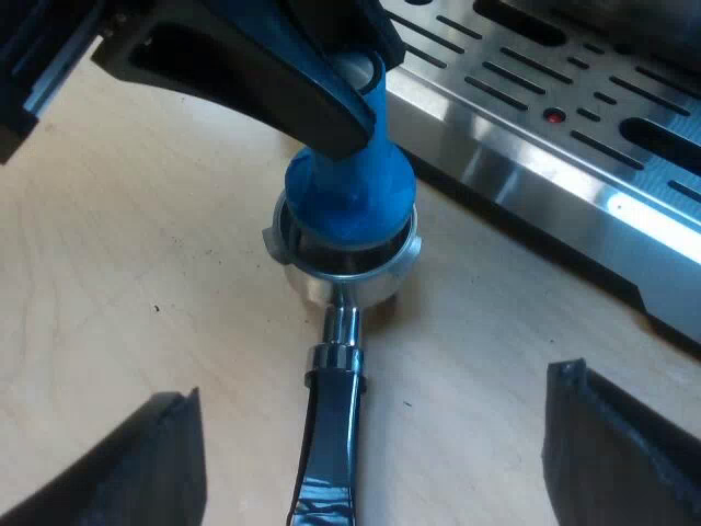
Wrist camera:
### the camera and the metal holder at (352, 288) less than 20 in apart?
Yep.

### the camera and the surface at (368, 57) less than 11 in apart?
Yep.

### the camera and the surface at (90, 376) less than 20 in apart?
Yep.

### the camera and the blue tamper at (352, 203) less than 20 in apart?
Yep.

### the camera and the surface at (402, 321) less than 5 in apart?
Nope.

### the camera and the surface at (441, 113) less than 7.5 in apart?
Nope.

